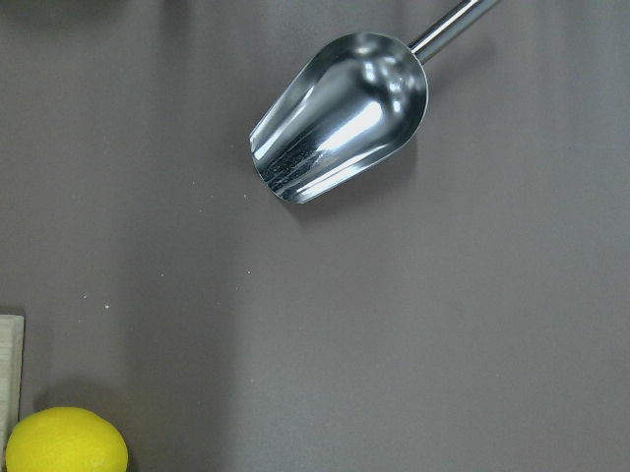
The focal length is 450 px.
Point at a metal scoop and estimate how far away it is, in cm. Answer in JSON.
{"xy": [355, 103], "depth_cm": 35.5}
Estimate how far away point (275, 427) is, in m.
0.37
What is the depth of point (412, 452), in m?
0.37
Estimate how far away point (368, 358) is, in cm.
37.4
